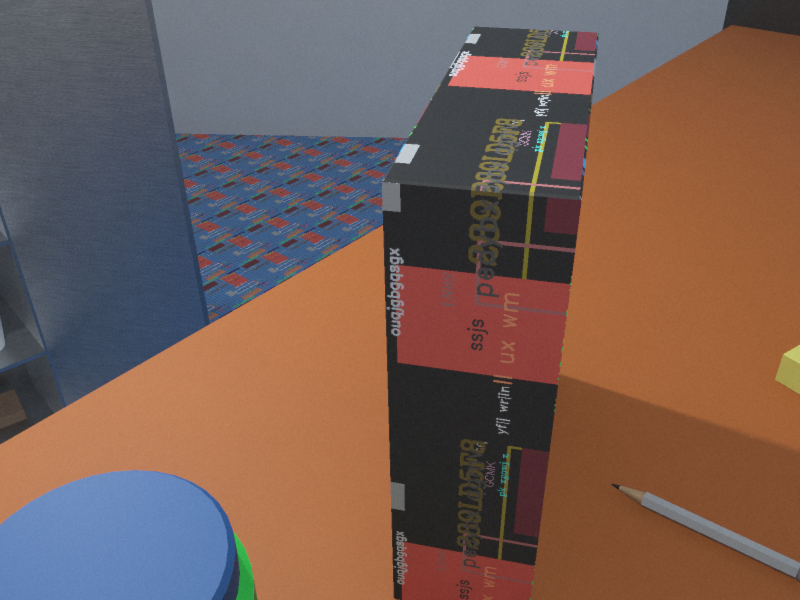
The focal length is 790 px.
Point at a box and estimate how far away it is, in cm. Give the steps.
Pixel: (482, 308)
Edges: (385, 304), (565, 323)
Span in pixels = √((565 - 385)² + (323 - 304)²) = 181 px
True span ≈ 6.0 cm
Distance = focal length × true span / span in pixels = 790 × 6.0 / 181 = 26.2 cm
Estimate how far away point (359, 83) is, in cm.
294.0
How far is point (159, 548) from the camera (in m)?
0.24
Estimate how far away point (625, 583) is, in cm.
36.5
